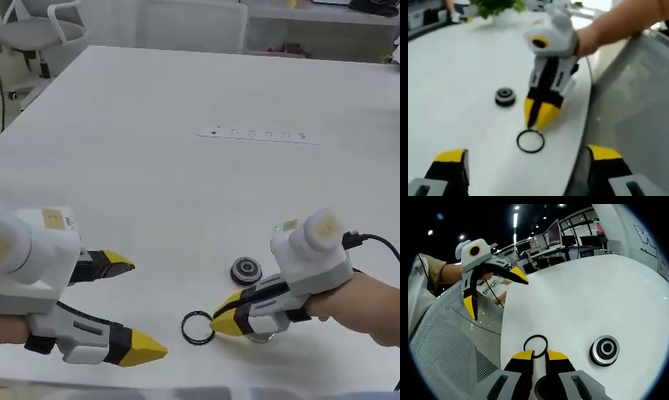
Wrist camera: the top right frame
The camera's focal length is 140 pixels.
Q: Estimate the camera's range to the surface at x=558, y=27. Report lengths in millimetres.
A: 184 millimetres
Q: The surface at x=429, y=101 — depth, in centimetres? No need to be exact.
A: 25 centimetres
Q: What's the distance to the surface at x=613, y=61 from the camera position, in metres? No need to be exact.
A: 0.31 metres
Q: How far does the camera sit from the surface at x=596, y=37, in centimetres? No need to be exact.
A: 25 centimetres
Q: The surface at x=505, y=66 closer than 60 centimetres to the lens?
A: Yes
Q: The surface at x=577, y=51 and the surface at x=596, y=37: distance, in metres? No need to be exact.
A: 0.07 metres
